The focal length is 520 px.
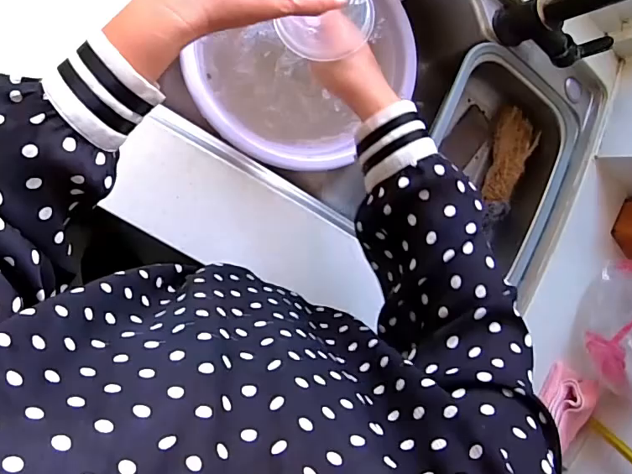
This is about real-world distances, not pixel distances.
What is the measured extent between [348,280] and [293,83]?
10.92 inches

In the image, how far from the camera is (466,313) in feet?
1.20

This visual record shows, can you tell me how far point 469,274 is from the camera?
0.38 meters

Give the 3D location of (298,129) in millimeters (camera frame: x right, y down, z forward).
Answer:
(-21, -146, 703)

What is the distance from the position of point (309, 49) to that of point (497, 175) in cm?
42.4

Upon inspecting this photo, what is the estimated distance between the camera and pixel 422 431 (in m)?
0.30

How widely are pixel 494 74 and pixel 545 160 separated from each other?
150 mm

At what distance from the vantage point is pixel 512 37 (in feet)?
2.06

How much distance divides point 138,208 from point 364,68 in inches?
10.59

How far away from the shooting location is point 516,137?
73.3cm

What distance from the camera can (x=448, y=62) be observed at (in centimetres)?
76.0

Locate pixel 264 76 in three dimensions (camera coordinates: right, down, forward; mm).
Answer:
(-62, -214, 667)

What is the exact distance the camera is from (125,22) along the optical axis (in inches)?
9.80

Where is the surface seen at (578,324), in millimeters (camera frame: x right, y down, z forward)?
(408, 126, 703)

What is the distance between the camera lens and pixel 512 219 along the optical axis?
29.29 inches

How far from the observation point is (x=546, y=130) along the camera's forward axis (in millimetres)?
739
